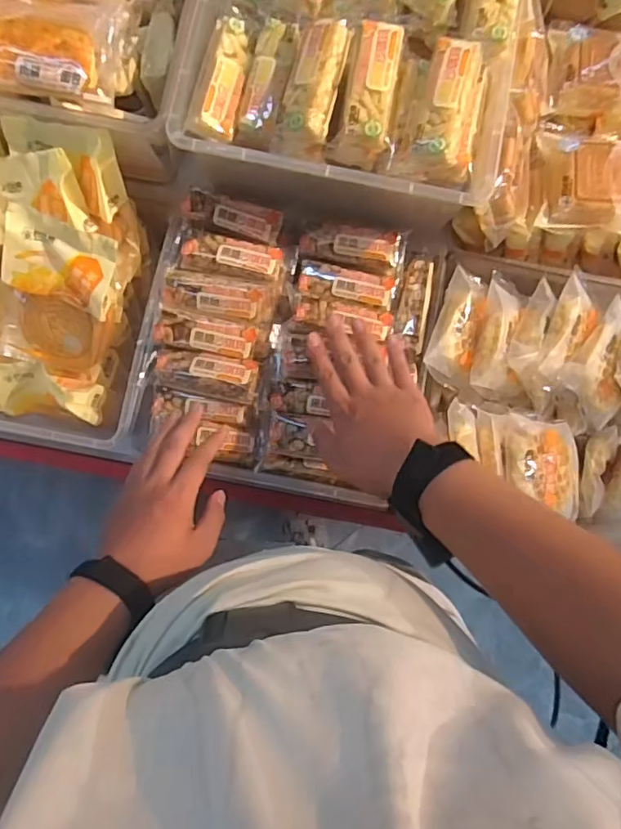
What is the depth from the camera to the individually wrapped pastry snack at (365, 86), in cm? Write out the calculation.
Edge pixels: (388, 23), (353, 168)
Physical size across the line of sight ≈ 13.2 cm
Size in pixels = √((388 − 353)² + (168 − 23)²) = 149 px
Focal length ≈ 560 px
Distance = focal length × physical size ÷ size in pixels = 560 × 13.2 ÷ 149 = 49.6 cm
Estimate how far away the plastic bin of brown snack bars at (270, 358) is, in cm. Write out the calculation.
Edge pixels: (301, 191), (230, 480)
Physical size across the line of sight ≈ 31.5 cm
Size in pixels = √((301 − 230)² + (480 − 191)²) = 298 px
Distance = focal length × physical size ÷ size in pixels = 560 × 31.5 ÷ 298 = 59.2 cm
